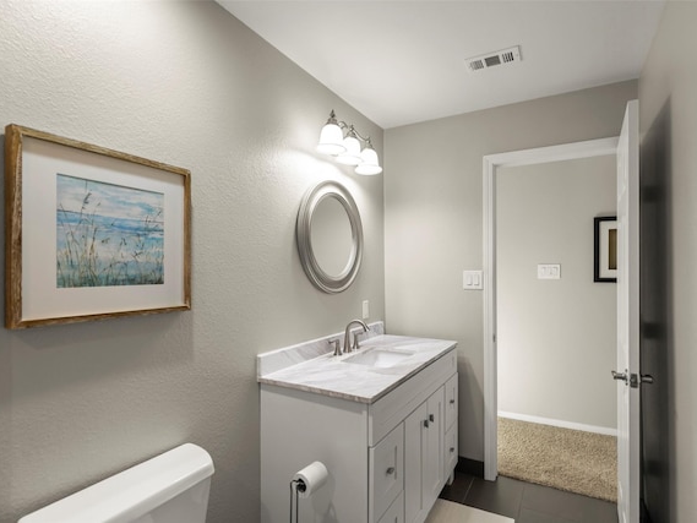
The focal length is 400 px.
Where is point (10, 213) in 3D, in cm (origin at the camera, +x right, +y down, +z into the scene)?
(-80, -11, 96)

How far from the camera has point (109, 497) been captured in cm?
105

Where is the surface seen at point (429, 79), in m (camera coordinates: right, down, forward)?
(0.43, -0.98, 2.11)

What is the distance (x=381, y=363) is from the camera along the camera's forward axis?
7.45 ft

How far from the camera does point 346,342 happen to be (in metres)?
2.14

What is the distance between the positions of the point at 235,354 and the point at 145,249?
559 mm

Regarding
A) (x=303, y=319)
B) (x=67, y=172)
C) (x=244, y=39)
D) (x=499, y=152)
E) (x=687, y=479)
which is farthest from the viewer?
(x=499, y=152)

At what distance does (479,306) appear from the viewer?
8.21 ft

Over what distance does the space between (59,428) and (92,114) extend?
2.82 ft

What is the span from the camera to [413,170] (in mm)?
2730

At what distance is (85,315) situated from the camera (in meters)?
1.10

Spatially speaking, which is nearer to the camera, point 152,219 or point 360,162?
point 152,219

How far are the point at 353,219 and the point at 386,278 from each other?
2.00 ft

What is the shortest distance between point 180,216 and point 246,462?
102cm

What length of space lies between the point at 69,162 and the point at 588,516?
109 inches

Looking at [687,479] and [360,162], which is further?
[360,162]

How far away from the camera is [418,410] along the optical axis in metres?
1.86

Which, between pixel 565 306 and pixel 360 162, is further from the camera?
pixel 565 306

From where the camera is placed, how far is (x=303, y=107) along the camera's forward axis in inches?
78.6

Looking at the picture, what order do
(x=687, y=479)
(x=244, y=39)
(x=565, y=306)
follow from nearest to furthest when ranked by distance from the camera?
(x=687, y=479), (x=244, y=39), (x=565, y=306)

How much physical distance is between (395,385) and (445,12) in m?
1.51

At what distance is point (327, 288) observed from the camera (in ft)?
7.03

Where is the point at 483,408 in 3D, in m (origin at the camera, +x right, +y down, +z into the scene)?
(0.85, 0.93, 2.48)
